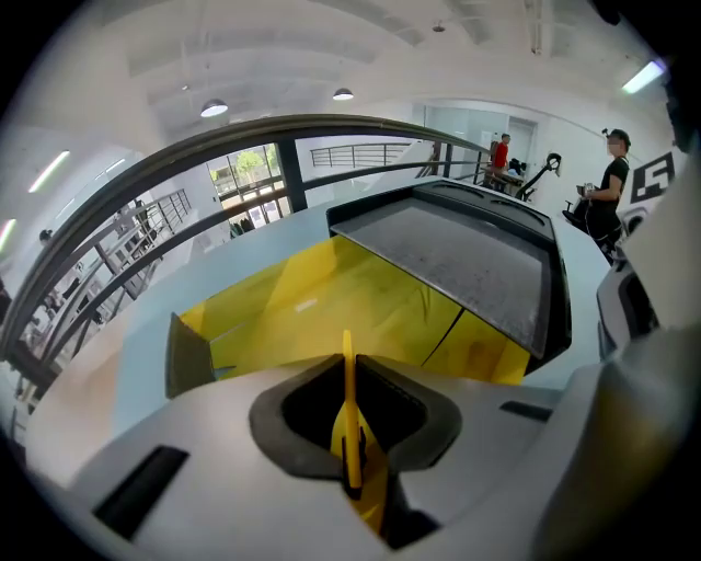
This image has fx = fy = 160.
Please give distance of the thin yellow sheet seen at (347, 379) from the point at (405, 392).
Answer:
Roughly 0.047 m
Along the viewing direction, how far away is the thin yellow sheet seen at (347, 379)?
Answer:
Roughly 0.096 m
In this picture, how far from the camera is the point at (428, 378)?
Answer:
Roughly 0.066 m
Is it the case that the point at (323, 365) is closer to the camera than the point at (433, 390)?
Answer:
No
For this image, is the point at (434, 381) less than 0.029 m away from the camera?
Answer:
No
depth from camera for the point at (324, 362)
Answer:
Roughly 0.090 m
